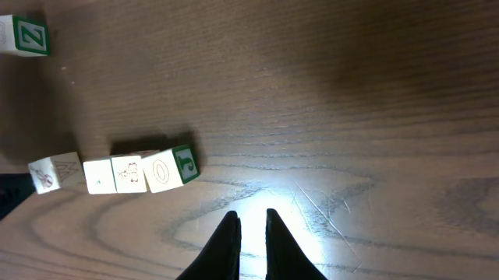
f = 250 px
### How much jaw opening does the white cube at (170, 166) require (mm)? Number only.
29

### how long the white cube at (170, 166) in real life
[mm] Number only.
41

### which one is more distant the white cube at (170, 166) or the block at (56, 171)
block

